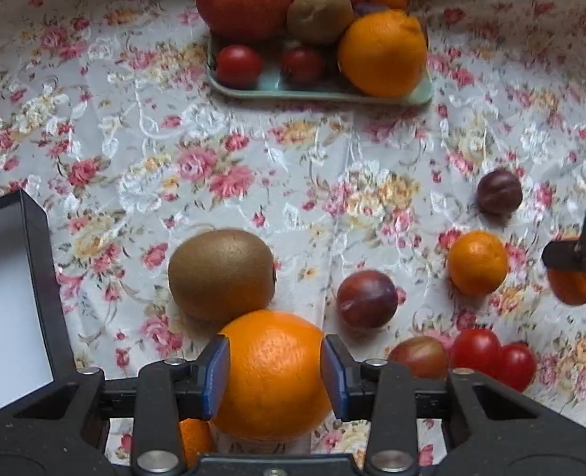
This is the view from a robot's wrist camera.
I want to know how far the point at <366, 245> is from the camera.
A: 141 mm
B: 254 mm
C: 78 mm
B
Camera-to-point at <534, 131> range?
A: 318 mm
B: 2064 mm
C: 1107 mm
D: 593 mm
A
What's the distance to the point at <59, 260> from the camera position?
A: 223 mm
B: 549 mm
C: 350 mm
A
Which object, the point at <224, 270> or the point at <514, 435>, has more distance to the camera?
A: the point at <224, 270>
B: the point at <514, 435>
A
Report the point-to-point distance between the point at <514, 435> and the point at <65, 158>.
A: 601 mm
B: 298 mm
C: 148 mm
B
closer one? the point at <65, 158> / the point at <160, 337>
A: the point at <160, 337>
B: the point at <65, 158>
A
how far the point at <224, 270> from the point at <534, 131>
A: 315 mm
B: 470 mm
A
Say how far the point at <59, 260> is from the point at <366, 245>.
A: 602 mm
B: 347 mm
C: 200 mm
C
